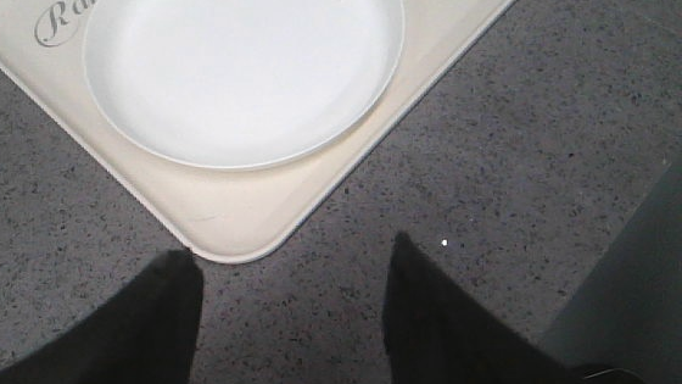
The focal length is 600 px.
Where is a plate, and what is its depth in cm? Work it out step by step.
Pixel: (245, 39)
Edges: (84, 40), (402, 40)
Apparent size = 402 - 84 = 318 px
Real size ~ 18.3 cm
Depth = focal length * real size / apparent size = 600 * 18.3 / 318 = 34.5 cm
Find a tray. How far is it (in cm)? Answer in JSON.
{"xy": [26, 18], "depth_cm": 38.6}
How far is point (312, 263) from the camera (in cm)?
29.1
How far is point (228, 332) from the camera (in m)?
0.28
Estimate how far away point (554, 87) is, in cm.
32.5
